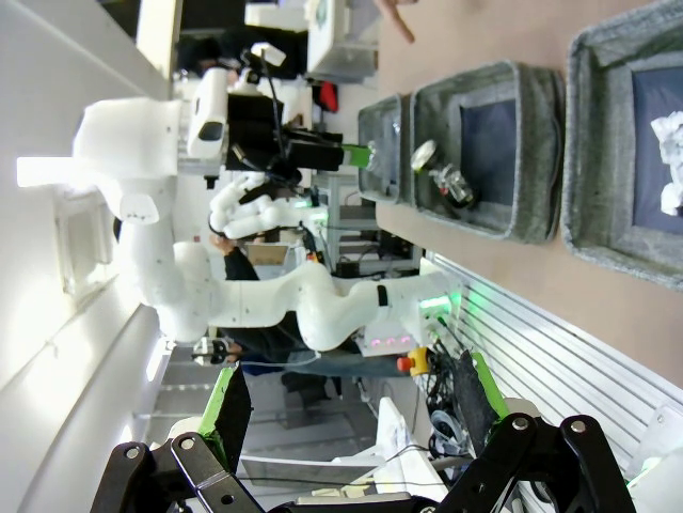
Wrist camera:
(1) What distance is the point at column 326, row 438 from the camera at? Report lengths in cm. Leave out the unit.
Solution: 345
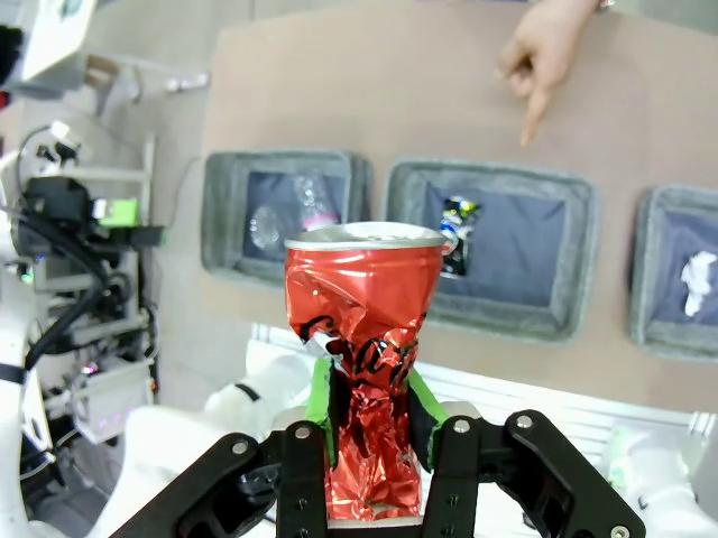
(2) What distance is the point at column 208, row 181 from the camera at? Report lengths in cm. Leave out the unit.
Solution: 68
